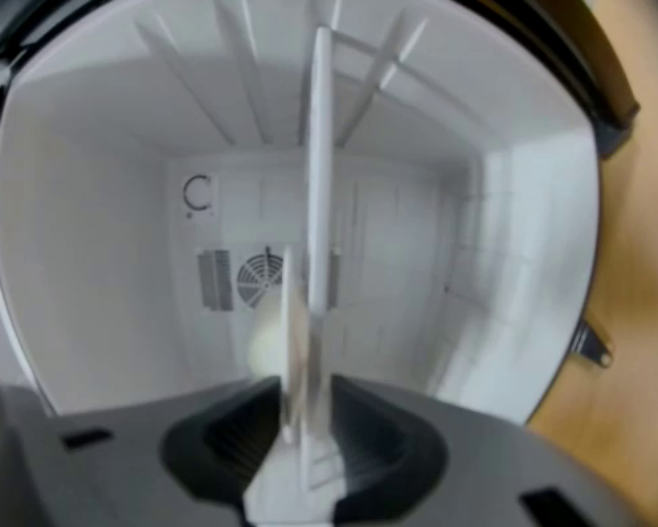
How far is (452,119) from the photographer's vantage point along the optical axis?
0.135 m

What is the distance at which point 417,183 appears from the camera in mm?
260

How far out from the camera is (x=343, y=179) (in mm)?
242

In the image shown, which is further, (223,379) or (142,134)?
(223,379)

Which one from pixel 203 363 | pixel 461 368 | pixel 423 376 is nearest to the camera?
pixel 461 368

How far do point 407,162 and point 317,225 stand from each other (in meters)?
0.215

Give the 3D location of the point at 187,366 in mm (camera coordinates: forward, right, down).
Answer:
(228, -208, 151)

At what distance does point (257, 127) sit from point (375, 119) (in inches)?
4.20

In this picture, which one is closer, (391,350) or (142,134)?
(142,134)

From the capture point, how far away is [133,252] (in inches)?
5.80

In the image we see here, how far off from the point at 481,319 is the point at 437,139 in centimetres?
19.7

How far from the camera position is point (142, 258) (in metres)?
0.162

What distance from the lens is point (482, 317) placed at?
0.653 feet

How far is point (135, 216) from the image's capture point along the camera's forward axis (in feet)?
0.490

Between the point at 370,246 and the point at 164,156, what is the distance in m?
0.287

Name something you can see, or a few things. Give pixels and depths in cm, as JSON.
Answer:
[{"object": "plate", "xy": [318, 186], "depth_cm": 9.9}]

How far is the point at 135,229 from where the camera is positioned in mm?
150

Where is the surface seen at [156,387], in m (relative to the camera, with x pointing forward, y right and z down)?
(0.154, -0.197, 0.142)
